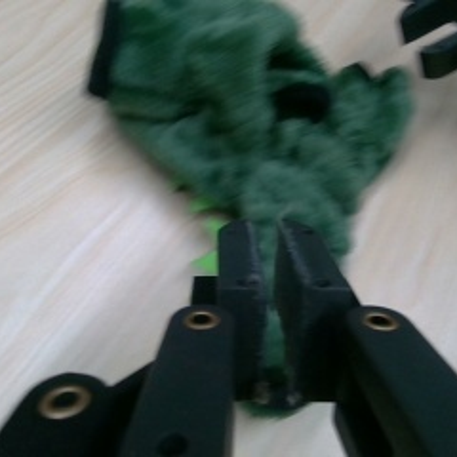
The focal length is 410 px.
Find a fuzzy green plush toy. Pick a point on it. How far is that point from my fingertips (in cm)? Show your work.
Where the fingertips would meet: pixel (263, 256), depth ~ 11.4 cm
Fuzzy green plush toy: pixel (271, 132), depth ~ 23.1 cm
Ahead = object depth - fingertip depth = 23.1 - 11.4 = 11.7 cm
Right of the fingertips ~ 1.4 cm
Down from the fingertips ~ -6.1 cm
Straight-line distance = sqrt(ahead**2 + right**2 + down**2) = sqrt(11.7**2 + 1.4**2 + (-6.1)**2) = 13.3 cm
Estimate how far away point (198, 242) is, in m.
0.217
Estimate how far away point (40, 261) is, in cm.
19.7
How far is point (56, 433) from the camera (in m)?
0.052
